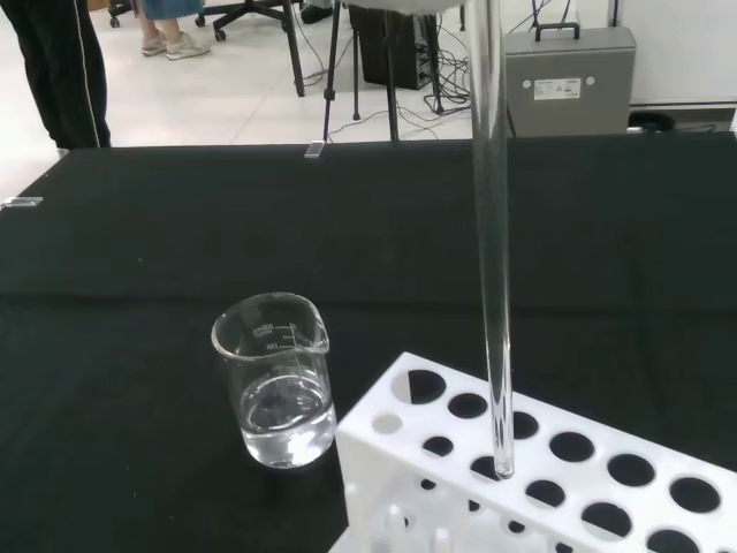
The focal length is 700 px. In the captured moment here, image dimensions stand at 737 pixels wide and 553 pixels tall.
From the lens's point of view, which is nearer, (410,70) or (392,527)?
(392,527)

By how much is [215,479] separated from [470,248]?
1.071ft

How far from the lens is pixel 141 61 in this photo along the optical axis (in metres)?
3.894

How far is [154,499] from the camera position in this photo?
1.510 feet

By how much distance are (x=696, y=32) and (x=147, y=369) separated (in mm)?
2341

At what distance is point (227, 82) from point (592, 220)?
3.070 m

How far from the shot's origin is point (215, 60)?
378.1cm

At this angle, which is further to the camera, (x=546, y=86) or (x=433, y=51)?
(x=433, y=51)

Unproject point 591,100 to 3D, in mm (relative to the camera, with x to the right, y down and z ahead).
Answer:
(686, -555, 2219)

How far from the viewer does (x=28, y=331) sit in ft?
2.061

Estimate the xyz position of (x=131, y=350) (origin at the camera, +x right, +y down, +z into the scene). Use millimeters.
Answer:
(-200, 61, 591)

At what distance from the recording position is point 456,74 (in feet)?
10.553

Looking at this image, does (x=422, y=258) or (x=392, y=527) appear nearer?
(x=392, y=527)

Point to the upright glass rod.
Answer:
(493, 265)

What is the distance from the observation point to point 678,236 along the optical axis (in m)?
0.653

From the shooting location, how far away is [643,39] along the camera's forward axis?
2.376 m

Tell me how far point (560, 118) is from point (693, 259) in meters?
1.739

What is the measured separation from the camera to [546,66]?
7.107ft
